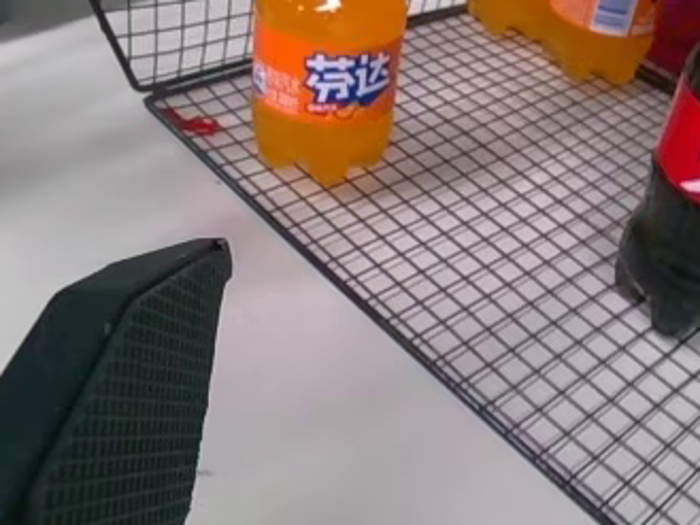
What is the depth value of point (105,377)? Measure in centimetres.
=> Point (105,377) has a depth from the camera of 7.1 centimetres.
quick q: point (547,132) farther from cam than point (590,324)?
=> yes
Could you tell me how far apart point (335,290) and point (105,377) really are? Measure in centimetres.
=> The actual distance between point (335,290) and point (105,377) is close to 25.1 centimetres.
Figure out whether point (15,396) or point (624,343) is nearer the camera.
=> Between point (624,343) and point (15,396), the lens is nearest to point (15,396).
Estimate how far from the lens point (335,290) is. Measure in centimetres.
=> In this image, the depth of point (335,290) is roughly 32.2 centimetres.
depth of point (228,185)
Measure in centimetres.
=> Point (228,185) has a depth from the camera of 36.3 centimetres.
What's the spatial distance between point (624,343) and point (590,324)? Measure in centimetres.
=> Between point (624,343) and point (590,324), the distance is 1.5 centimetres.
